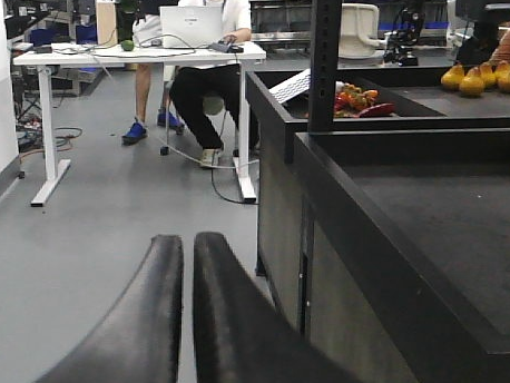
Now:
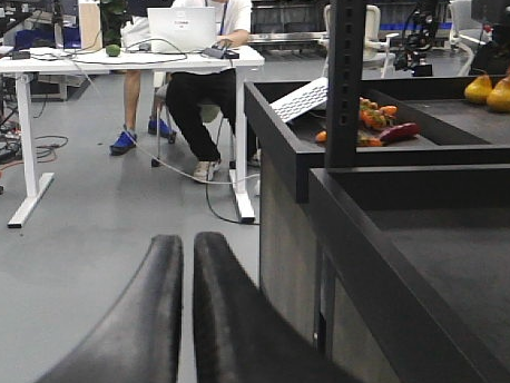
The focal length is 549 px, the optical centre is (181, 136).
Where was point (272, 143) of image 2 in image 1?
[268, 120]
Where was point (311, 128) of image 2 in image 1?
[302, 108]
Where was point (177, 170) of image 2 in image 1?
[185, 155]
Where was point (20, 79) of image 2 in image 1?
[43, 71]
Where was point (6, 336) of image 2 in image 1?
[35, 294]
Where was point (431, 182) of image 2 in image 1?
[392, 143]
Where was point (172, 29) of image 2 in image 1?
[182, 26]
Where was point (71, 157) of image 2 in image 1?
[86, 146]
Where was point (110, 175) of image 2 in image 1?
[123, 161]
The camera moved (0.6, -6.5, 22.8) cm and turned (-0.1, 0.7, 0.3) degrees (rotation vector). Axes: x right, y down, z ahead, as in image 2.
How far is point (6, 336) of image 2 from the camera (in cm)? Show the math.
Same point in image 1: (35, 294)
Lens distortion: small
Corrected for the turn = (35, 294) rotated by (0.1, -0.7, -0.3) degrees = (29, 294)
Parallax in y = 294 − 336 = -42 px
Pixels from centre = 294 − 136 = 158 px
Depth = (focal length × move down − pixels from centre × move ahead) / parallax = (549 × (-6.5) − 158 × 22.8) / (-42) = (-3568.5 − 3602.4) / (-42) = -7170.9 / (-42) = 170.7 cm
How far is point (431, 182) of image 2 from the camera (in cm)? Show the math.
Same point in image 1: (392, 143)
Lens distortion: small
Corrected for the turn = (392, 143) rotated by (0.1, -0.7, -0.3) degrees = (384, 141)
Parallax in x = 384 − 431 = -47 px
Pixels from centre = 384 − 181 = 203 px
Depth = (focal length × move right − pixels from centre × move ahead) / parallax = (549 × 0.6 − 203 × 22.8) / (-47) = (329.4 − 4628.4) / (-47) = -4299 / (-47) = 91.5 cm
